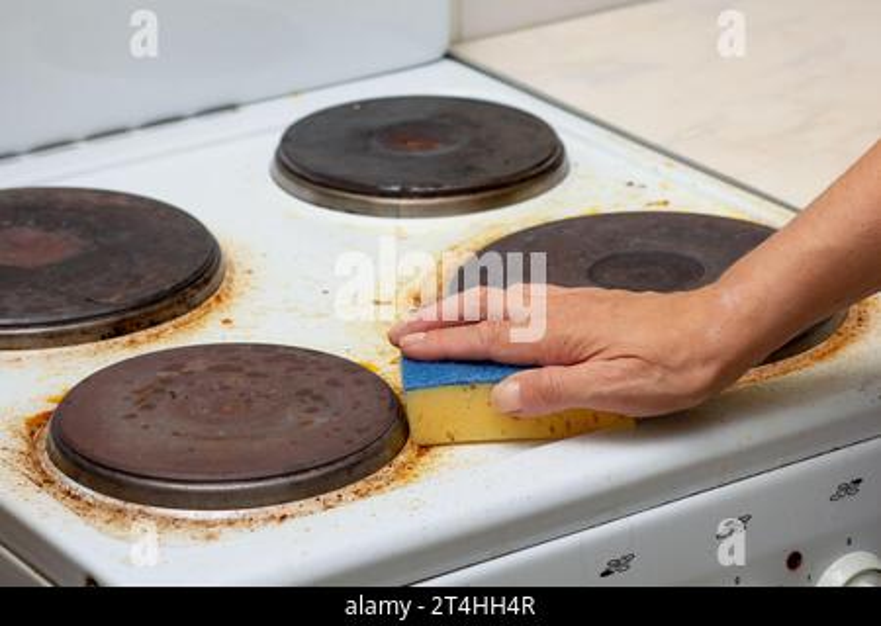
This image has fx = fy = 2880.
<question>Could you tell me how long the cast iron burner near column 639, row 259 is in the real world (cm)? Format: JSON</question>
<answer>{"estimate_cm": 17.5}</answer>
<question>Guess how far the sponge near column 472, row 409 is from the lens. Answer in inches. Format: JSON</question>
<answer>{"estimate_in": 47.0}</answer>
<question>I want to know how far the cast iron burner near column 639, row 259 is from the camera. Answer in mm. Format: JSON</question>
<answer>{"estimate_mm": 1320}</answer>
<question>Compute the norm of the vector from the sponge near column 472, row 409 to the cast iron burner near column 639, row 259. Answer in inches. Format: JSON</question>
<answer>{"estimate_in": 6.4}</answer>
